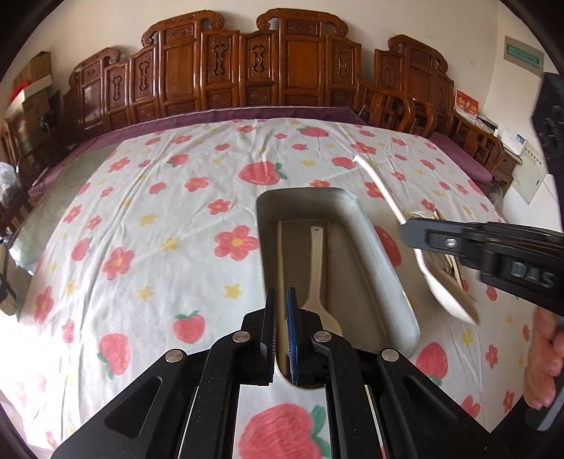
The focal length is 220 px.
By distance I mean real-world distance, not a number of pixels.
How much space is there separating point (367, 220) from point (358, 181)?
0.173m

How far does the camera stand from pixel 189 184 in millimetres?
344

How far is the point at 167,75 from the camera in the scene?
2.794ft

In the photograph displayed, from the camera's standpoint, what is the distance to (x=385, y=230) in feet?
0.952

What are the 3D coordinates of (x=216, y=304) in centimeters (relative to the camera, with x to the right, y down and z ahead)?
(-6.7, 6.7, 21.1)

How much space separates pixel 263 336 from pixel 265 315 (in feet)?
0.050

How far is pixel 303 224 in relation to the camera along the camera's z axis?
0.286 meters

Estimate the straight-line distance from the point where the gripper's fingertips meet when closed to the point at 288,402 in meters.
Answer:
0.109

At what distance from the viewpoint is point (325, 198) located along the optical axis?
0.869 ft

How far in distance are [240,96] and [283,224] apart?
1.082 m

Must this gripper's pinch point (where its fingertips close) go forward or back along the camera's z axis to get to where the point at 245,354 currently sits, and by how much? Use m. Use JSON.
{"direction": "back", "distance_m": 0.056}

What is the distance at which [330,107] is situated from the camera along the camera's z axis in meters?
1.054

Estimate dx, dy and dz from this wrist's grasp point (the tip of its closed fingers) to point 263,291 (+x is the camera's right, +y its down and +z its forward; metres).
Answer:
(-0.019, 0.020, 0.094)

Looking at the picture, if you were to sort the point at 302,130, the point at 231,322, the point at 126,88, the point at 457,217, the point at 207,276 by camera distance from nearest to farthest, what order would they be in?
the point at 231,322, the point at 207,276, the point at 457,217, the point at 302,130, the point at 126,88

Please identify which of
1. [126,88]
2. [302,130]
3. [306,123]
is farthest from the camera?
[126,88]

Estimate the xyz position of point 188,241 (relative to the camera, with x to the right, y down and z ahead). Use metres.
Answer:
(-0.120, 0.001, 0.263)

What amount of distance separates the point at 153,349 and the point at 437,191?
1.826 feet

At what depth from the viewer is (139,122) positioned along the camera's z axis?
0.991 metres

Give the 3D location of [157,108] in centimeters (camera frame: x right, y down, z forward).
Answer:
(-74.2, -78.4, 96.4)

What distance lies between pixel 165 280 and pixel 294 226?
175 mm

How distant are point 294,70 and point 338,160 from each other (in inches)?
36.71

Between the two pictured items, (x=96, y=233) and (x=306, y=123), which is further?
(x=306, y=123)

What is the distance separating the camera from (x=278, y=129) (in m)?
0.512

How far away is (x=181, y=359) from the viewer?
6.4 centimetres

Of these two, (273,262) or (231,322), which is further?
(273,262)

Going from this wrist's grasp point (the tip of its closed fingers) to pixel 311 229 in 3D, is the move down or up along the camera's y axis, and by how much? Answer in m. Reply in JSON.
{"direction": "up", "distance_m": 0.048}
